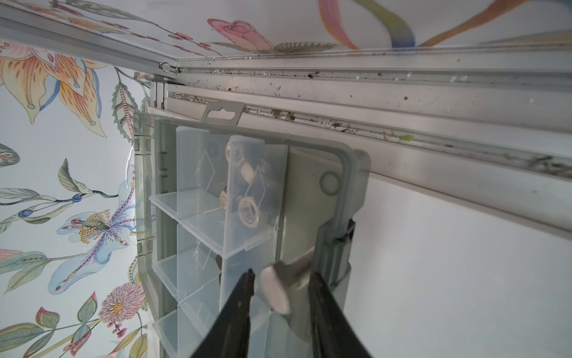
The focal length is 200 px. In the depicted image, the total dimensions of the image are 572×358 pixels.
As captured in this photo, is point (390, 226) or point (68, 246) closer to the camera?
point (390, 226)

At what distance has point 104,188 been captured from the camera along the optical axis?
1.205ft

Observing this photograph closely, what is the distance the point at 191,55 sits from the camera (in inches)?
11.78

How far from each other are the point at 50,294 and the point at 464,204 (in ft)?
1.913

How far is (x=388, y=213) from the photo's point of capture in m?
0.118

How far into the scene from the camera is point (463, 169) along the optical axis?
0.362 ft

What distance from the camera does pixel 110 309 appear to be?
0.428m

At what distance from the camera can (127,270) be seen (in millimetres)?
433

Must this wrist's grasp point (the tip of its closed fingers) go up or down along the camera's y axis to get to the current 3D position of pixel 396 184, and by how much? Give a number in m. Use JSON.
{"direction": "up", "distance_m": 0.042}

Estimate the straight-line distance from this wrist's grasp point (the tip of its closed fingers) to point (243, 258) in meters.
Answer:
0.048

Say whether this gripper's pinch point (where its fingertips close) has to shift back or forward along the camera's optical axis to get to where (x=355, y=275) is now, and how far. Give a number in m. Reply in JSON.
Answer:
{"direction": "forward", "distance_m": 0.040}

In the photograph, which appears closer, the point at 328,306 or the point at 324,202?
the point at 328,306

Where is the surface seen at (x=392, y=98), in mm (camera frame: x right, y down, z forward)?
(87, -51, 154)

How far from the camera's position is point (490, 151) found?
4.15 inches

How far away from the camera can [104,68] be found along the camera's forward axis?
0.317 m

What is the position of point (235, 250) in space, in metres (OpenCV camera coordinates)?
(-0.028, 0.049, 0.129)

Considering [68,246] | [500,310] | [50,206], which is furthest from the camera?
[68,246]

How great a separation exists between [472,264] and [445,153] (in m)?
0.056

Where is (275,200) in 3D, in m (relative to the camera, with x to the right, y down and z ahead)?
(-0.003, 0.022, 0.154)

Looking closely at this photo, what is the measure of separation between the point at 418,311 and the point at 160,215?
231 mm

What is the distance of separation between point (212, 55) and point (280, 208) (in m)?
0.240

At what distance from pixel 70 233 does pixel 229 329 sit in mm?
454

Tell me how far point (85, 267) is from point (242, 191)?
45.6 cm

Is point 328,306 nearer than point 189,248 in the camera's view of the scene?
Yes

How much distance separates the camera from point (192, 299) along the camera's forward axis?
0.179 meters

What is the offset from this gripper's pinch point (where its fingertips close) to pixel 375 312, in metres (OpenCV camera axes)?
(0.063, 0.035, 0.033)

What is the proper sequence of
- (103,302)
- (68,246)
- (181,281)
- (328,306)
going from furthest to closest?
(103,302)
(68,246)
(181,281)
(328,306)
